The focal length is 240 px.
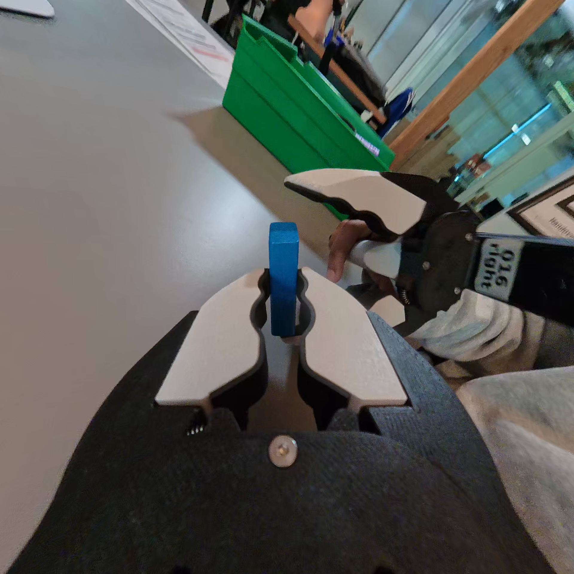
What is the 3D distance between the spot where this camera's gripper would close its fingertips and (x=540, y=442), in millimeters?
282

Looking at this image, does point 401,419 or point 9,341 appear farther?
point 9,341

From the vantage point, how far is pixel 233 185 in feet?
0.909

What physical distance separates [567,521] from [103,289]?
14.14 inches

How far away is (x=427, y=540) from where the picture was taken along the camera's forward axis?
1.54 inches

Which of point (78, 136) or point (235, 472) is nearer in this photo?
point (235, 472)

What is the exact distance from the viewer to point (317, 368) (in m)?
0.072

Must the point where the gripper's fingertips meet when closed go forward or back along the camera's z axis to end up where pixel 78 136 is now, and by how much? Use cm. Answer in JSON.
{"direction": "forward", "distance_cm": 4.3}

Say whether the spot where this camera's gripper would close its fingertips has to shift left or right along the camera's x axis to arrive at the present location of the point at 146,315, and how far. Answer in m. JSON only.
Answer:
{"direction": "left", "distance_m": 0.084}

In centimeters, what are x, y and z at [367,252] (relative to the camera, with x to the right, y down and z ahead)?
(6.6, -2.8, 19.6)

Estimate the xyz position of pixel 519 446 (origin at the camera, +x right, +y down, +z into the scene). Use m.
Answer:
(0.213, 0.146, 0.221)

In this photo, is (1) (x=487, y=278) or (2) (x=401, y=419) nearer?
(2) (x=401, y=419)

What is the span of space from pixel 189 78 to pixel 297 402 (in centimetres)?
45.7

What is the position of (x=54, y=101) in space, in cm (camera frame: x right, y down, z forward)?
(-18.4, -14.7, 19.1)

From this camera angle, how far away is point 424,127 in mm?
2308

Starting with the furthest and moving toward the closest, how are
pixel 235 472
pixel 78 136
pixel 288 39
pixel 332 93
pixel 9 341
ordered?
pixel 288 39, pixel 332 93, pixel 78 136, pixel 9 341, pixel 235 472

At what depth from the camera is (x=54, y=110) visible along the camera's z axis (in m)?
0.186

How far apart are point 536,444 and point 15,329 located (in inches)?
15.04

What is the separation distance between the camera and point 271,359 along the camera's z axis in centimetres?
18.3

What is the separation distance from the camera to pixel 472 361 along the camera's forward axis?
329 millimetres

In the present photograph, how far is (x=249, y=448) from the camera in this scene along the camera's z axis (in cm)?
5.0

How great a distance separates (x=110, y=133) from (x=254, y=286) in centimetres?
21.4

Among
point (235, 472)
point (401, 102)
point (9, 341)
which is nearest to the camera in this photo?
point (235, 472)

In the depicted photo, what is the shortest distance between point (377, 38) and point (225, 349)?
732.8 centimetres

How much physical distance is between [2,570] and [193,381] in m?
0.094

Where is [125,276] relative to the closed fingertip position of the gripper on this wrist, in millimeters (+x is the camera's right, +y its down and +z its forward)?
(-100, 3, 8)

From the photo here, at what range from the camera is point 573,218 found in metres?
0.649
